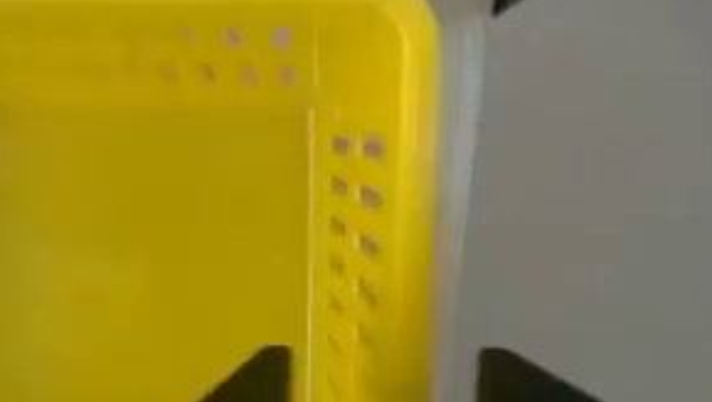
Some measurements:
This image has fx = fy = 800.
Which object has the greater depth, the spot at (683, 361) or the spot at (424, 139)?
a) the spot at (683, 361)
b) the spot at (424, 139)
Answer:
a
How far is the spot at (144, 255) from me, looking through this camera?
a) 11 in
b) 4 in
c) 7 in
d) 3 in
Answer:
c
camera to the spot at (171, 109) distance pls
No need to be exact.
Answer:
7 in
Who's farther from the camera here, the spot at (558, 30) or the spot at (252, 282)?
a) the spot at (252, 282)
b) the spot at (558, 30)
Answer:
b
Estimate the distance from the camera to the spot at (523, 201).
a) 13 in
b) 7 in
c) 4 in
Answer:
a
need distance the spot at (558, 30) to the spot at (424, 139)
a) 5 in
b) 9 in
c) 17 in
Answer:
b
